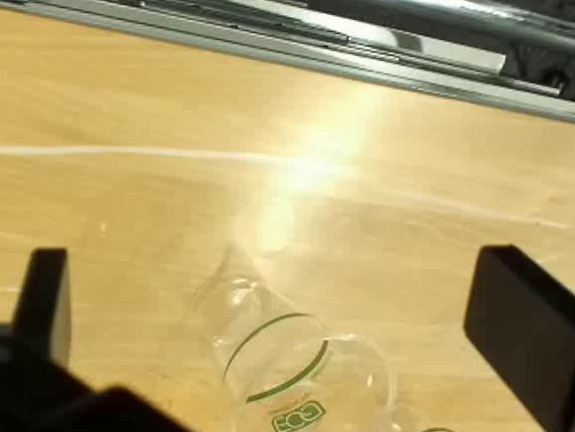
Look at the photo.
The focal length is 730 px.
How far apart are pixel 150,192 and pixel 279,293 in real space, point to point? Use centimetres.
12.6
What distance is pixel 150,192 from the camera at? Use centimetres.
43.8
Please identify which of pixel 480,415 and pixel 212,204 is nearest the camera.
pixel 212,204
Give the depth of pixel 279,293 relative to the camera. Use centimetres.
51.1
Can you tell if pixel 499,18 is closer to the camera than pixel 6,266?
Nope
